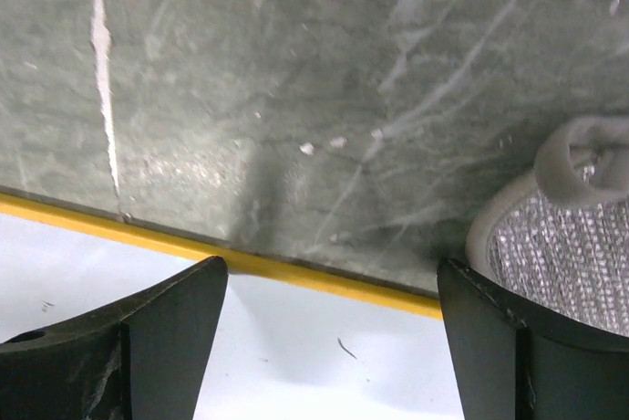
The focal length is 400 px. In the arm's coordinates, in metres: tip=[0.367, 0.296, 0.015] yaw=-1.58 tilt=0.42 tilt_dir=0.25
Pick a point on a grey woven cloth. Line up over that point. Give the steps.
Grey woven cloth: pixel (613, 256)
Going straight down, the gripper lands at: (334, 259)
Offset right in the image: about 0.096 m
Offset up in the image: about 0.013 m
Image right, in the arm's axes = (cos(yaw), sin(yaw)) = (cos(-1.58), sin(-1.58)) = (-0.009, -1.000)
Image up, in the arm's axes = (-sin(yaw), cos(yaw)) = (1.000, -0.009)
Move = offset right * image right + offset up * image up = 0.096 * (-0.009, -1.000) + 0.013 * (1.000, -0.009) = (0.012, -0.096) m
Goal = tip + move = (0.367, 0.296) + (0.012, -0.096) = (0.379, 0.200) m
Length of the move = sqrt(0.012^2 + (-0.096)^2) = 0.097 m
Lined up to begin with (within 0.02 m)? 0.097 >= 0.02, so no
